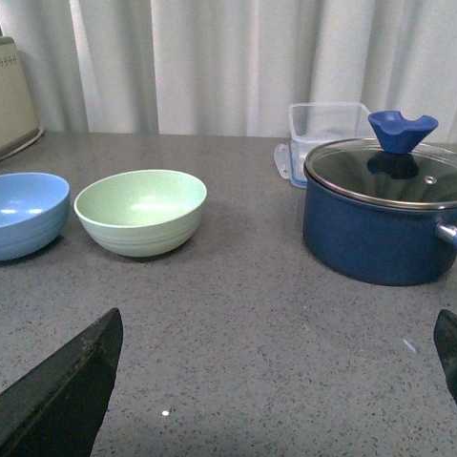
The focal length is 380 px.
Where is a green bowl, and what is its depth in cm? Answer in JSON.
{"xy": [140, 212], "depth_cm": 45.0}
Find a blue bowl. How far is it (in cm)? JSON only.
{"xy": [3, 217], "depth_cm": 43.3}
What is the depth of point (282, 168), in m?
0.578
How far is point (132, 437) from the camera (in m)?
0.231
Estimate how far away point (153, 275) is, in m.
0.370
